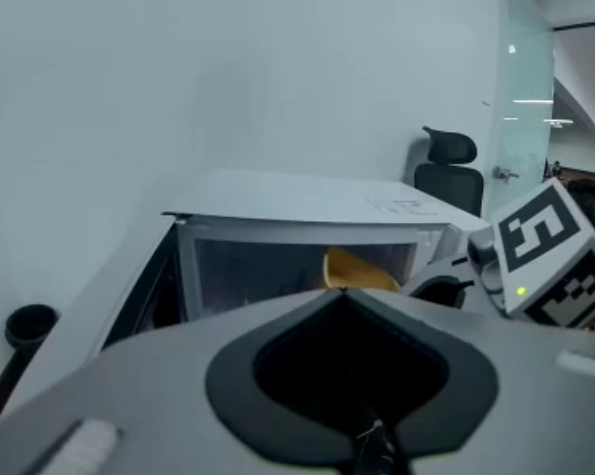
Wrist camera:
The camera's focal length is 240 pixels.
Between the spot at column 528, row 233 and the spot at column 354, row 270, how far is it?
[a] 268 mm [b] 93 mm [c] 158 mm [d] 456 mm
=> [a]
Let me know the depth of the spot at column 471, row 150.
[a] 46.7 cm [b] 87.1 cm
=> [b]
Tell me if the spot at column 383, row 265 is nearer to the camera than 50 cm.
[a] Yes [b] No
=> [a]
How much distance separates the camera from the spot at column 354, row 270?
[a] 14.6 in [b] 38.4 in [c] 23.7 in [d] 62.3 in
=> [a]
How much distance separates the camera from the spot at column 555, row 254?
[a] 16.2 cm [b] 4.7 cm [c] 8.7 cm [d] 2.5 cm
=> [c]
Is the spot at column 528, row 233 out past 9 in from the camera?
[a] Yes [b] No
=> [b]
